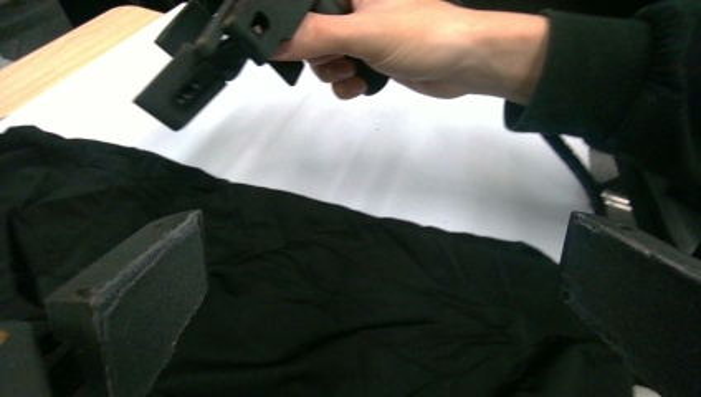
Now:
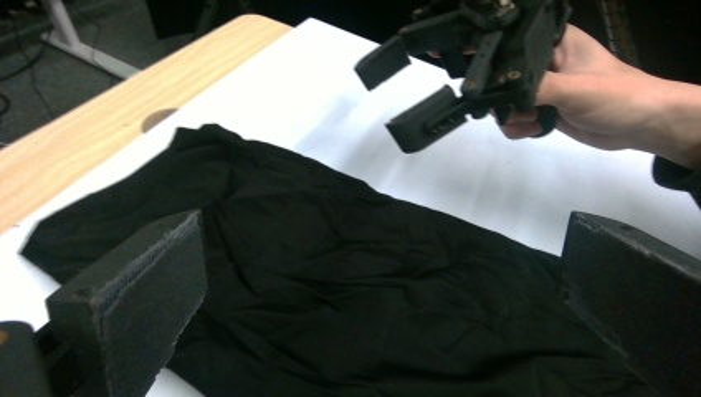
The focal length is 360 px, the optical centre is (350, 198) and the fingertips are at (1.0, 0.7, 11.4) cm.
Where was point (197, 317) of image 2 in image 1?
out of view
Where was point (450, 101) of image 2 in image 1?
[190, 65]
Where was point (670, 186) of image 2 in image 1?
[515, 128]
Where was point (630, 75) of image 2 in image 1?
[427, 8]
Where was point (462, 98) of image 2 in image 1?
[199, 58]
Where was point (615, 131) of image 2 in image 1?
[433, 75]
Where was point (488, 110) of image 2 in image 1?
[241, 68]
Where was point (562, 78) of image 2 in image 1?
[336, 20]
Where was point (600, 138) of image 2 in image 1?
[431, 85]
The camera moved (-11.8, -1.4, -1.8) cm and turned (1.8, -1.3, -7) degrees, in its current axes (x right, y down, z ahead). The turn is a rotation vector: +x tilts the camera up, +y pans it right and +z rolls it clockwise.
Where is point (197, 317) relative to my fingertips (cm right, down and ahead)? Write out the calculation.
Match in image 1: out of view, so can't triangulate
Depth by eye ≈ 21.1 cm
Right of the camera = (x - centre x) × depth / focal length = (197 - 350) × 21.1 / 360 = -9.0 cm
Down from the camera = (y - centre y) × depth / focal length = (317 - 198) × 21.1 / 360 = 7.0 cm
Offset = (right, down, depth) - fingertips = (-9.0, 7.0, 21.1) - (1.0, 0.7, 11.4) = (-10.0, 6.3, 9.7) cm
Between the fingers? no
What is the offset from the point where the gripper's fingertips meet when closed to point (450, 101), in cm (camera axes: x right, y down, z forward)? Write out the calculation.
Match in image 1: (190, 65)
Lens distortion: small
Without the rotation = (190, 65) rotated by (-1.8, 1.3, 7) degrees = (218, 61)
Shift in x = 218 - 450 = -232 px
Pixels from centre = 218 - 350 = -132 px
Depth = (focal length × move right - pixels from centre × move ahead) / shift = (360 × (-11.8) - (-132) × (-1.8)) / (-232) = (-4248 - 237.6) / (-232) = -4485.6 / (-232) = 19.3 cm
Right of the camera = (x - centre x) × depth / focal length = (450 - 350) × 19.3 / 360 = 5.4 cm
Down from the camera = (y - centre y) × depth / focal length = (101 - 198) × 19.3 / 360 = -5.2 cm
Offset = (right, down, depth) - fingertips = (5.4, -5.2, 19.3) - (1.0, 0.7, 11.4) = (4.4, -5.9, 7.9) cm
Between the fingers? no
